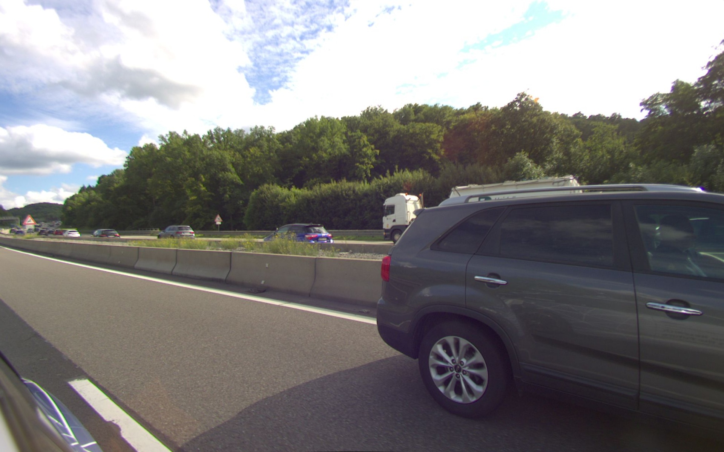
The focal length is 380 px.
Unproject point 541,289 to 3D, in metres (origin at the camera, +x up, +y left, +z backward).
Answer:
(-0.43, -1.25, -2.54)

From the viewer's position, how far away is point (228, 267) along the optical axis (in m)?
10.7

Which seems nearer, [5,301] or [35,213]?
[5,301]

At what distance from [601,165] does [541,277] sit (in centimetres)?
4674

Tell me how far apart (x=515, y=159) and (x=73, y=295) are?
42311mm

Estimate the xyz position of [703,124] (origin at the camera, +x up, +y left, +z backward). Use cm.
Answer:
(1069, -3810, -4125)

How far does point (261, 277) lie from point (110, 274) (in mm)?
7876

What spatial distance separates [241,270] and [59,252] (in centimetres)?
2137

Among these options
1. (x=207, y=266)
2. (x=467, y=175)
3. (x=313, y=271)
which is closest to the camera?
(x=313, y=271)

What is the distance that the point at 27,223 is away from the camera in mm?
41155

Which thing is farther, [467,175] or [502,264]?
[467,175]

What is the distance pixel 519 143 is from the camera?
4303 centimetres

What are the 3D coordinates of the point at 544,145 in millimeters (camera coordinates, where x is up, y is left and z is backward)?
(8481, -20569, -41211)

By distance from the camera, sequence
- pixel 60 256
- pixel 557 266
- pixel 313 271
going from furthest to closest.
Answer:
pixel 60 256, pixel 313 271, pixel 557 266

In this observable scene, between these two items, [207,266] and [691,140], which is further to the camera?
[691,140]

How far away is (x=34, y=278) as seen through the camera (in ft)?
43.0

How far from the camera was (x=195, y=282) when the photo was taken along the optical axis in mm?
11176

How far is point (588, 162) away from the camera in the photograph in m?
40.8

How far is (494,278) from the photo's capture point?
2747mm

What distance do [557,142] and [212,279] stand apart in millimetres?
43192

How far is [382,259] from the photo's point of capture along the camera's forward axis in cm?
343

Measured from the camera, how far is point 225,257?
35.3ft

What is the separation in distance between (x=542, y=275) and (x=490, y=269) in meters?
0.37
